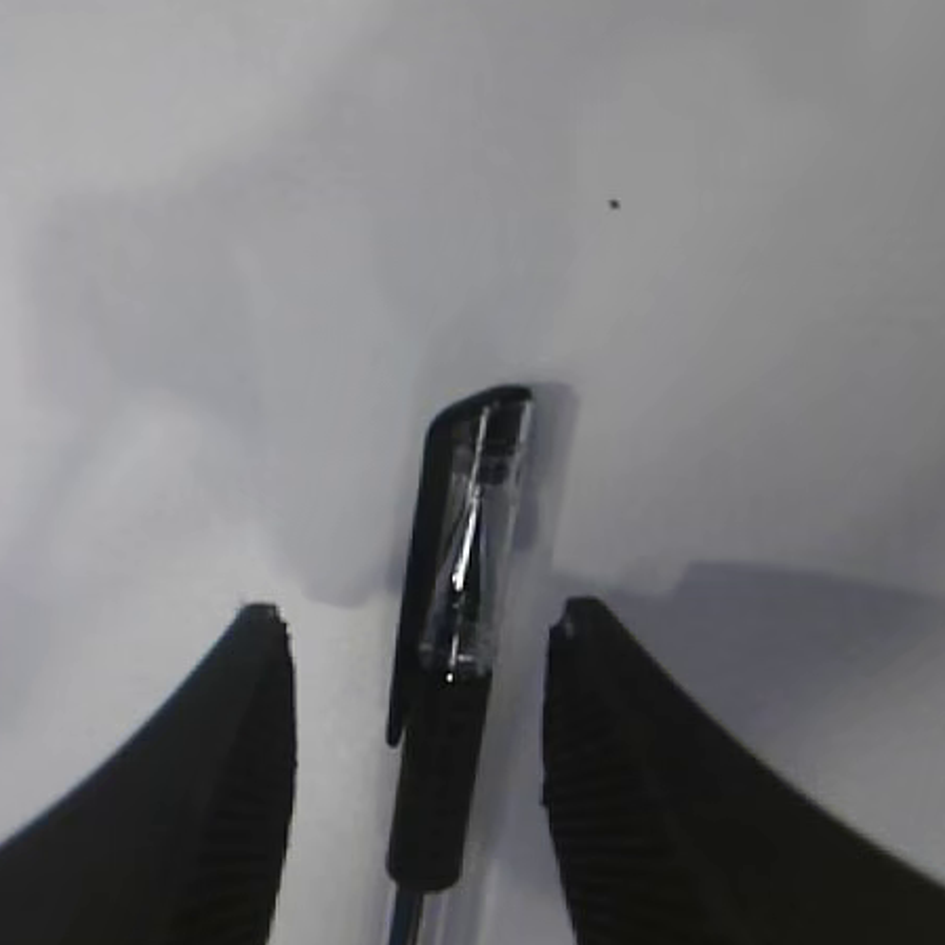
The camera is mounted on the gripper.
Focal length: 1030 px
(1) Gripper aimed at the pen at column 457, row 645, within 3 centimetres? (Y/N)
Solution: Y
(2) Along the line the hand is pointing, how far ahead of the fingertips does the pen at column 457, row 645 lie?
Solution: 0.5 inches
